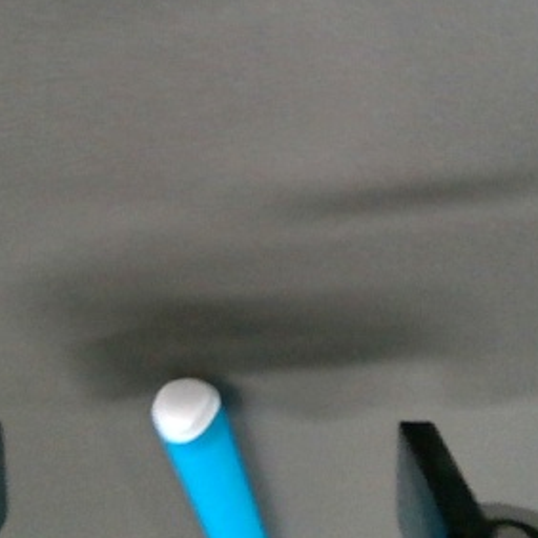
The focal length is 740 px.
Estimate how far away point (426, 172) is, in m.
0.129
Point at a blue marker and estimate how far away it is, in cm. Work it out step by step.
Location: (220, 506)
Opposite edges: (201, 527), (256, 502)
Apparent size = √((256 - 201)² + (527 - 502)²) = 60 px
Real size ≈ 1.5 cm
Distance = focal length · real size / apparent size = 740 · 1.5 / 60 = 18.5 cm
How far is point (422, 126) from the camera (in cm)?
12.3
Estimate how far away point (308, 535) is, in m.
0.213
